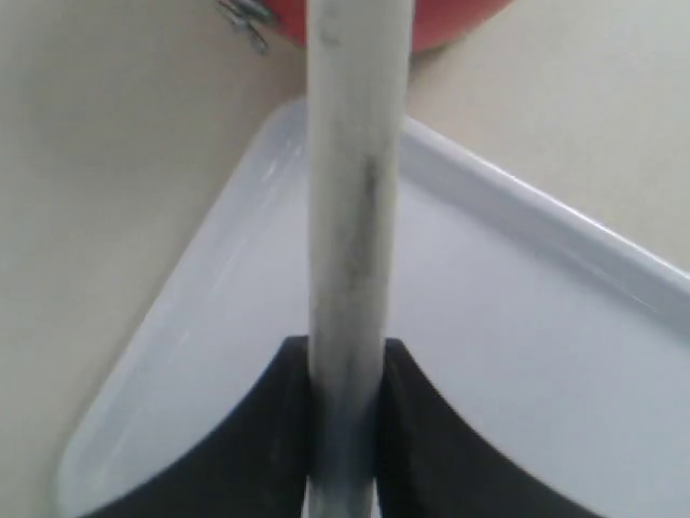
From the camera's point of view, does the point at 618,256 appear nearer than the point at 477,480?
No

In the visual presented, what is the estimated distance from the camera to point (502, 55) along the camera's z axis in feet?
0.694

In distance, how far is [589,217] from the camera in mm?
203

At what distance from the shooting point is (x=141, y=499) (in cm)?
6.0

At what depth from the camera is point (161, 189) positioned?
0.221 meters

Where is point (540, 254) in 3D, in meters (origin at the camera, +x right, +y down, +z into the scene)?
(0.076, 0.007, 0.207)

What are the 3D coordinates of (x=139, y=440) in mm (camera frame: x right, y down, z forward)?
(-81, 82, 212)

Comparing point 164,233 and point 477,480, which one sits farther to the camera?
point 164,233

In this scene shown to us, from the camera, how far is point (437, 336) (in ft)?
0.685

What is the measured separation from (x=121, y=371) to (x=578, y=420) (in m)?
0.179

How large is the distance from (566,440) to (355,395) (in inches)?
6.01

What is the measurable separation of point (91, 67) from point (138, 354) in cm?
12.2

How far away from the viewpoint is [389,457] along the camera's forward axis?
9.0cm

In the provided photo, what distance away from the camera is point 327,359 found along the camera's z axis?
0.276 feet

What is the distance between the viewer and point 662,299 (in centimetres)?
20.3

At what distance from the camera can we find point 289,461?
0.246 feet

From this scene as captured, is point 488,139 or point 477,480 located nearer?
point 477,480

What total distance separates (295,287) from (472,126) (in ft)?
0.312

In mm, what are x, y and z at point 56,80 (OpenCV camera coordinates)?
(-122, -66, 228)

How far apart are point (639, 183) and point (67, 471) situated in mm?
249
